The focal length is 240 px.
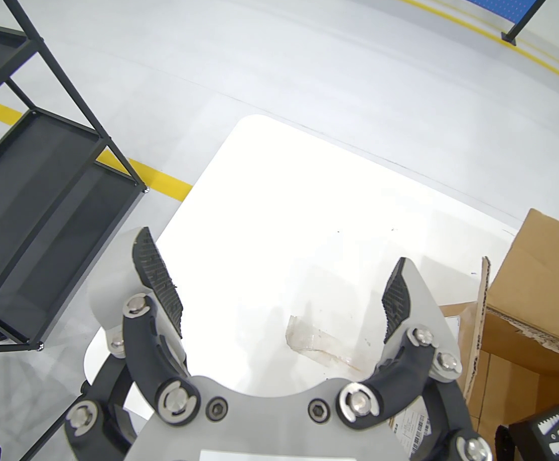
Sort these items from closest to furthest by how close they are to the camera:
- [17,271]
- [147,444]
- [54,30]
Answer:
[147,444] → [17,271] → [54,30]

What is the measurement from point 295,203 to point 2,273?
0.866m

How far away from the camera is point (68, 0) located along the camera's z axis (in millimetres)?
1608

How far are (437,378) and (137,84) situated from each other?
1.788 m

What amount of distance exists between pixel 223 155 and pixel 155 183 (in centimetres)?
79.9

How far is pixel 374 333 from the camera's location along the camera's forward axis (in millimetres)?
407

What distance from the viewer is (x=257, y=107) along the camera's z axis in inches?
54.67

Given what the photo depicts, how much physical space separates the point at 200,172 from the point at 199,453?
1.239 meters

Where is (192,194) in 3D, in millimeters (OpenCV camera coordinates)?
(-168, -70, 456)

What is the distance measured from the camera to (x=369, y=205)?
0.500 m

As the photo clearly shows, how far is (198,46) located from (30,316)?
174.0cm

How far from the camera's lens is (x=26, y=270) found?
0.872 meters

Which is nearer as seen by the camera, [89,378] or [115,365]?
[115,365]

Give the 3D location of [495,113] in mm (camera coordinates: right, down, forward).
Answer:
(1430, -778, 1600)

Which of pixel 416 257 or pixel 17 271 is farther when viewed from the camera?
pixel 17 271

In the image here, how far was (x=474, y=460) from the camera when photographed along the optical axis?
5.7 centimetres

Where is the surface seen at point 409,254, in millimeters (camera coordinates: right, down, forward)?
(250, 47, 471)

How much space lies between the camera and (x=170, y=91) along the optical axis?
135.5 cm

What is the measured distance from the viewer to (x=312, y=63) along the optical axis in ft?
5.198

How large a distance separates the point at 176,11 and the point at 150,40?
361 millimetres

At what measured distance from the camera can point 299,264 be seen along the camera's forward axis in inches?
17.10

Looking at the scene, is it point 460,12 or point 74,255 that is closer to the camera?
point 74,255

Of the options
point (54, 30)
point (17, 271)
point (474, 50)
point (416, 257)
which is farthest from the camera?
point (474, 50)
